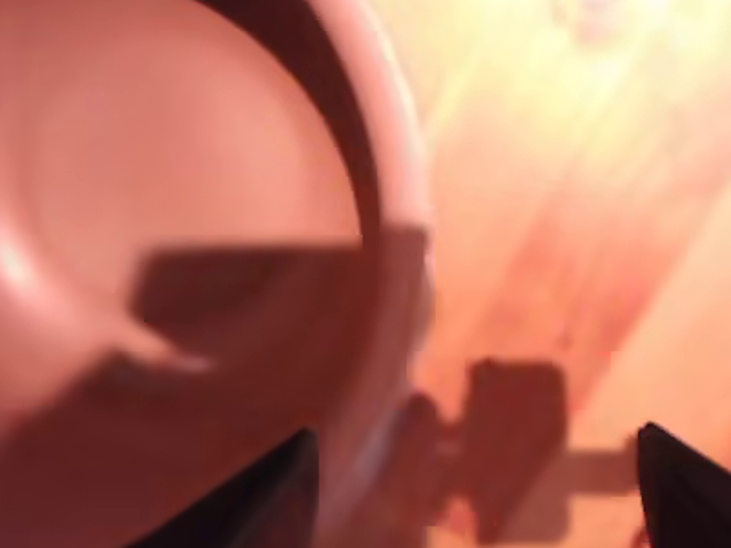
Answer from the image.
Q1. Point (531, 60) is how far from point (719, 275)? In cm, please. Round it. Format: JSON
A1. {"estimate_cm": 10}

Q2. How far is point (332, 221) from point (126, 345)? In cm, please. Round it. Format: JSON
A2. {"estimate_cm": 8}

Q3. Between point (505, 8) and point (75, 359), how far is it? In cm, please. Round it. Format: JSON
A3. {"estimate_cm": 18}

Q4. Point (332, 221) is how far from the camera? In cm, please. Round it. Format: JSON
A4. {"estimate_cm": 27}

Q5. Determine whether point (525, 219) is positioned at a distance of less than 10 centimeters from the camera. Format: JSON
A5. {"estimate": false}

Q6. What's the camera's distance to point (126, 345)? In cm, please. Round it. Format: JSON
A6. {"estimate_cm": 28}

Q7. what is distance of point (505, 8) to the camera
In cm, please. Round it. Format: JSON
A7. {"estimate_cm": 26}

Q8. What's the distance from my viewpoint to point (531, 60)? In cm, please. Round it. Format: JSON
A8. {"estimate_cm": 26}

